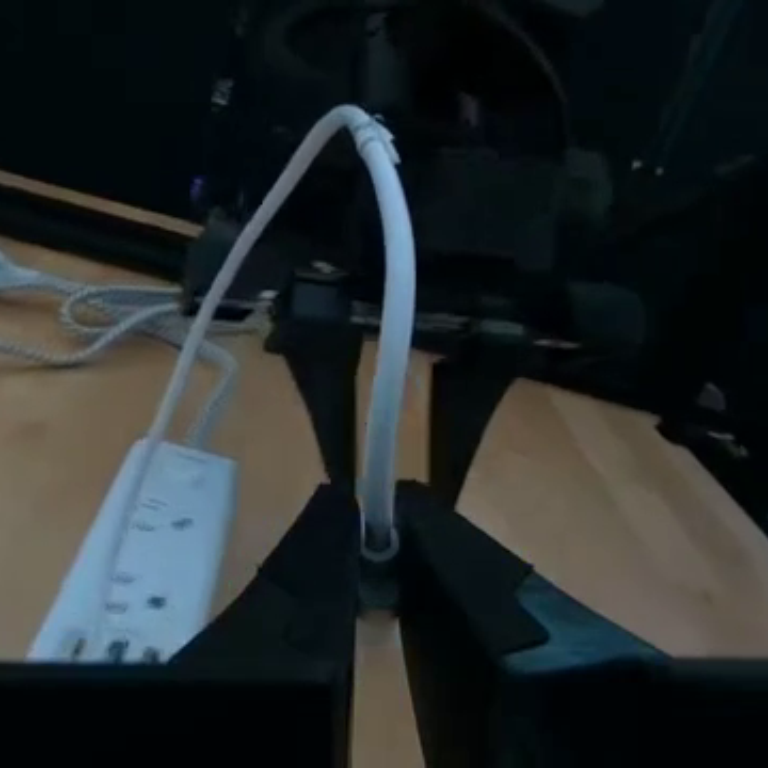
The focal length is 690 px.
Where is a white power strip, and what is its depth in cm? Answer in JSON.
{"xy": [129, 615], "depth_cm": 21.8}
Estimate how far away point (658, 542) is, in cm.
44.0
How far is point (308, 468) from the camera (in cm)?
39.9
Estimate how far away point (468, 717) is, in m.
0.065
